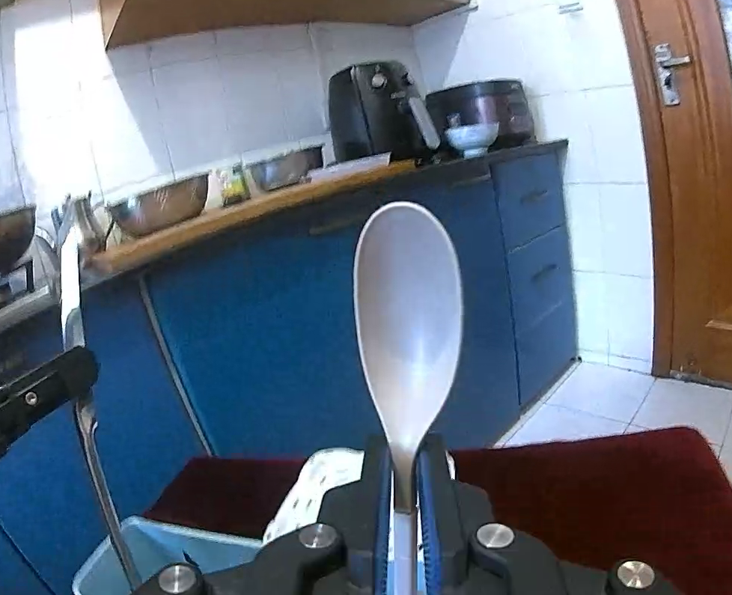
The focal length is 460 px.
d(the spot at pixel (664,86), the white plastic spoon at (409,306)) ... 133.6 cm.
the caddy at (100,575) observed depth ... 17.2 cm.
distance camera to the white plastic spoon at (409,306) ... 12.0 cm.
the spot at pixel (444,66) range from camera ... 153.0 cm.
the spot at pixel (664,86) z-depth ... 99.1 cm.
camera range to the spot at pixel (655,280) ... 122.7 cm.
